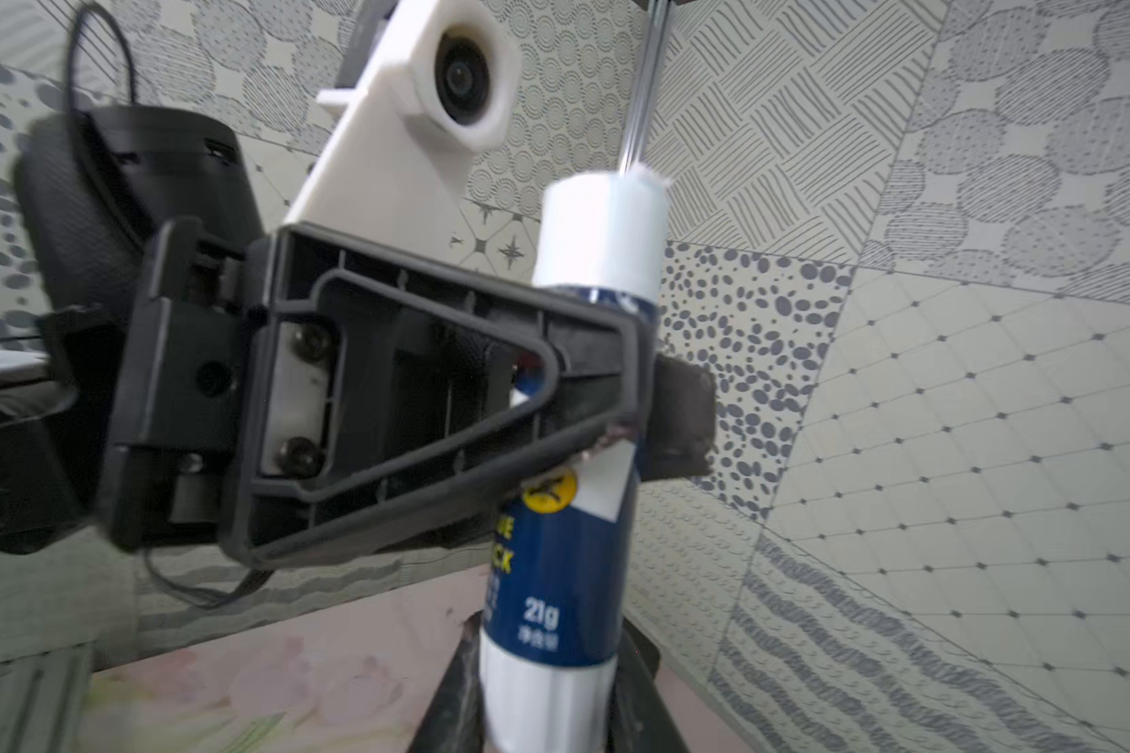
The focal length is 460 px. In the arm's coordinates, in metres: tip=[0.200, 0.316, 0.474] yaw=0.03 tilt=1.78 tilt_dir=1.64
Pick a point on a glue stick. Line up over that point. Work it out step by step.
Glue stick: at (562, 564)
Where the gripper would land: (540, 657)
Gap right in the picture ~ -0.004 m
Gap up in the picture ~ -0.018 m (as if seen from straight overhead; perspective puts the point's pixel above the landing spot)
Picture right, in the arm's axes = (cos(yaw), sin(yaw)) = (cos(0.03), sin(0.03)) = (1.000, 0.030)
Picture up, in the arm's axes = (-sin(yaw), cos(yaw)) = (-0.030, 1.000)
Move = gap right * picture right + gap up * picture up = -0.004 * (1.000, 0.030) + (-0.018) * (-0.030, 1.000) = (-0.003, -0.018) m
New position = tip + move = (0.200, 0.316) + (-0.003, -0.018) = (0.197, 0.298) m
Distance to move = sqrt((-0.003)**2 + (-0.018)**2) = 0.018 m
Already lined up (within 0.02 m)? 0.018 < 0.02, so yes
